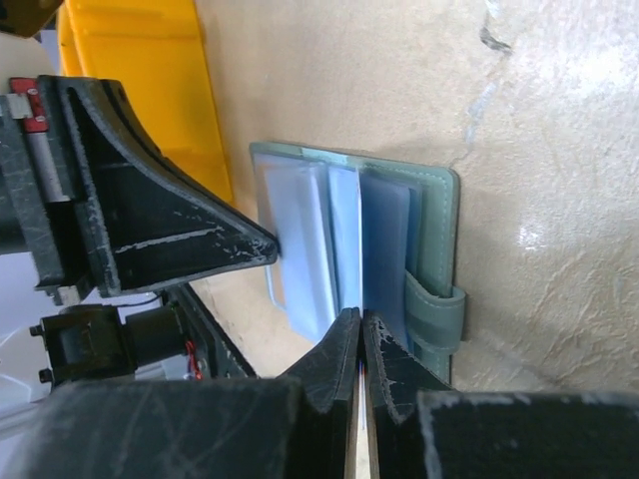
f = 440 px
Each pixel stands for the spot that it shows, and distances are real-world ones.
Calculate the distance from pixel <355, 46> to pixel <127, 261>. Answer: roughly 14.9 centimeters
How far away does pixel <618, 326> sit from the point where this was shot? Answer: roughly 10.1 centimeters
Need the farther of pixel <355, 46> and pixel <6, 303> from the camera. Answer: pixel <6, 303>
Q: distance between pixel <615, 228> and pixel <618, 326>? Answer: roughly 2.5 centimeters
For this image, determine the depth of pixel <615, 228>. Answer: roughly 9.7 centimeters
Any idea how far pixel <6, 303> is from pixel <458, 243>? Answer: roughly 79.2 centimeters
